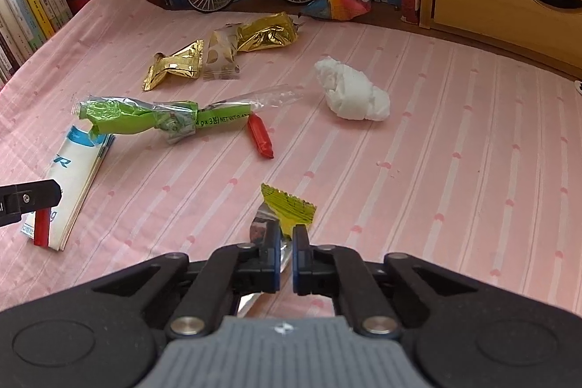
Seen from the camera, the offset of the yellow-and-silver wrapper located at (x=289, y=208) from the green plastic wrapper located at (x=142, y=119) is 11 centimeters right, 5 centimeters down and 8 centimeters back.
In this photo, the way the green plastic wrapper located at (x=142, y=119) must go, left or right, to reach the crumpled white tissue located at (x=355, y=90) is right.
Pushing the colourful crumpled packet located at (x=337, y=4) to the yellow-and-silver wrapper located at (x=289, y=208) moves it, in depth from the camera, closer
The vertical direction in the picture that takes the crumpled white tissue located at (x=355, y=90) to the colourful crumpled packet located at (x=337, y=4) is up.
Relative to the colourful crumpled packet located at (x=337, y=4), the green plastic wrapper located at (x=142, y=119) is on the left in the image.
